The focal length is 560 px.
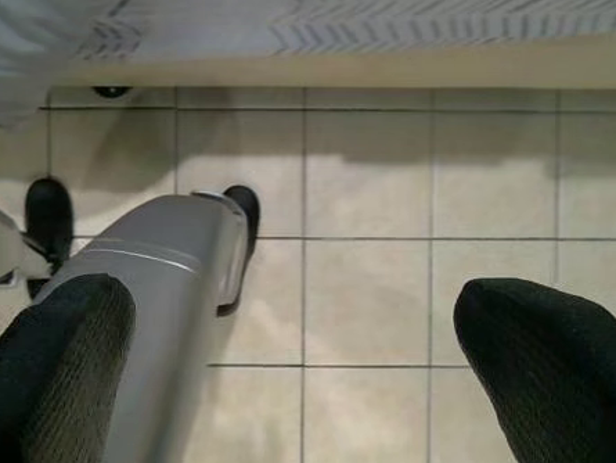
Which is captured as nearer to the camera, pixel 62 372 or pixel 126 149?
pixel 62 372

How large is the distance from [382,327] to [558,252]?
261mm

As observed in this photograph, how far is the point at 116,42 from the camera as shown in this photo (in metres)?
0.495

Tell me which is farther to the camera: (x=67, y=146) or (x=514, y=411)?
(x=67, y=146)

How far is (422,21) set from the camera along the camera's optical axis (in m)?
0.513

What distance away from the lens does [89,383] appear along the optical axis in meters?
0.077

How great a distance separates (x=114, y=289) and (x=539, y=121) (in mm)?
794

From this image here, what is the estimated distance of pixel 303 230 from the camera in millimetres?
764

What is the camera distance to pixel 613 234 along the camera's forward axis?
80.2 centimetres

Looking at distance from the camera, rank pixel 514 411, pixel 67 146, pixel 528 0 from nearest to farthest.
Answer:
pixel 514 411, pixel 528 0, pixel 67 146

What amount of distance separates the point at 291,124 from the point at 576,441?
0.711 m

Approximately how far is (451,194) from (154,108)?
417mm

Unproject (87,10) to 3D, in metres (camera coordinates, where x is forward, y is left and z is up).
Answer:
(0.394, 0.157, 0.157)

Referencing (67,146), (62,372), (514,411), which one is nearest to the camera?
(62,372)

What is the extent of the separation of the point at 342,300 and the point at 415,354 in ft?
0.413

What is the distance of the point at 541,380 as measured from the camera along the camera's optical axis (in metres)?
0.079

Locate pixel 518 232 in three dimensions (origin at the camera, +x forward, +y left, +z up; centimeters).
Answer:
(78.8, -28.5, -0.2)

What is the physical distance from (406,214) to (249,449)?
1.273 feet

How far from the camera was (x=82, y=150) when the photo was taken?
2.397 ft

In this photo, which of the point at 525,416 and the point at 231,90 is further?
the point at 231,90

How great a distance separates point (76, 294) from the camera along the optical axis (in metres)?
0.085

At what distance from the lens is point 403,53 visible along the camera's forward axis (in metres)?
0.568

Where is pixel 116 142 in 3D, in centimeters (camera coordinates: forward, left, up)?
(73.5, 25.5, 11.9)
